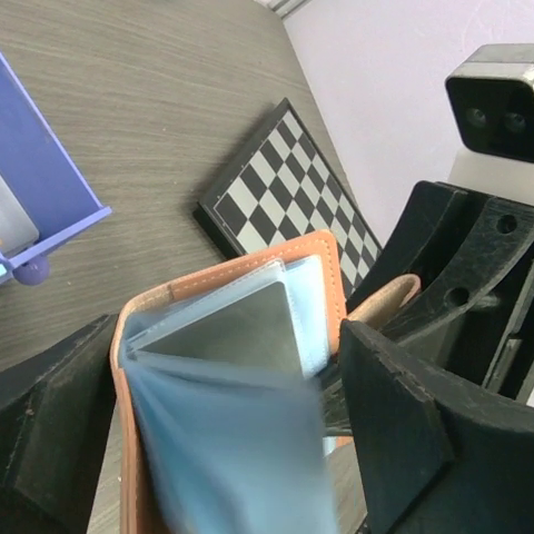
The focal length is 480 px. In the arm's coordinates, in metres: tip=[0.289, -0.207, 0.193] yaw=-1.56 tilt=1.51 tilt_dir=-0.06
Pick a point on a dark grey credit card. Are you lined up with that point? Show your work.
Dark grey credit card: at (256, 328)
Where the gripper would land if lowered straight down: (227, 327)
Error right in the picture: about 0.005 m
Error up in the picture: about -0.001 m
Picture right, in the arm's axes = (cos(yaw), sin(yaw)) = (cos(-1.56), sin(-1.56)) = (0.011, -1.000)
Picture up, in the arm's axes = (-sin(yaw), cos(yaw)) = (1.000, 0.011)
Move = error right * picture right + error up * picture up = 0.005 * (0.011, -1.000) + (-0.001) * (1.000, 0.011) = (-0.001, -0.005) m
Target = tip + move = (0.289, -0.207) + (-0.001, -0.005) = (0.288, -0.212) m
Distance to move = sqrt((-0.001)^2 + (-0.005)^2) = 0.005 m
Lined up (within 0.02 m)? 0.005 < 0.02, so yes
